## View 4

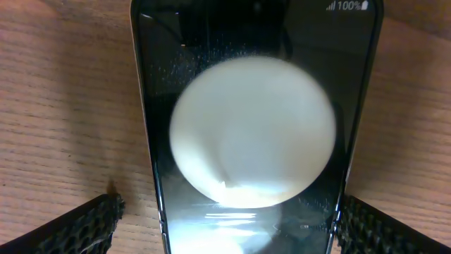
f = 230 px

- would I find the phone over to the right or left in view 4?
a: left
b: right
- b
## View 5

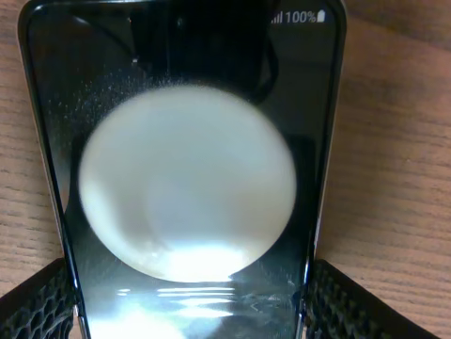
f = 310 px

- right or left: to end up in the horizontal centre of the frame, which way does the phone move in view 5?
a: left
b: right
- b
